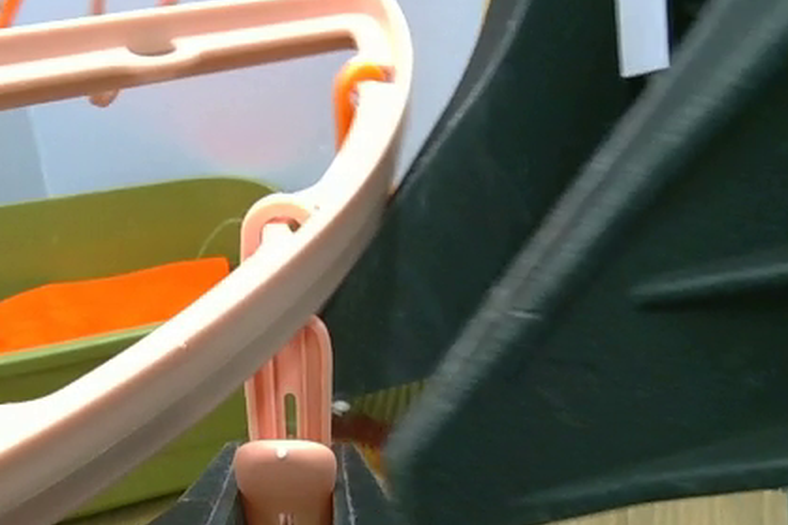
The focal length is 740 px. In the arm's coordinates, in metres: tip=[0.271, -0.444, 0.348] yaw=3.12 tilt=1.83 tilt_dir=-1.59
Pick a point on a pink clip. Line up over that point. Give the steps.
Pink clip: at (284, 467)
Going straight down, the gripper lands at: (293, 461)
Offset right in the image ≈ 0.000 m
Offset up in the image ≈ -0.021 m
Image right, in the arm's axes = (cos(yaw), sin(yaw)) = (cos(3.12), sin(3.12)) = (-1.000, 0.022)
Image up, in the arm's axes = (-sin(yaw), cos(yaw)) = (-0.022, -1.000)
Move = offset right × image right + offset up × image up = 0.000 × (-1.000, 0.022) + (-0.021) × (-0.022, -1.000) = (0.000, 0.021) m
Target = tip + move = (0.271, -0.444) + (0.000, 0.021) = (0.271, -0.423) m
Length of the move = √(0.000² + 0.021²) = 0.021 m
Lined up before moving (within 0.02 m)? 0.021 ≥ 0.02, so no
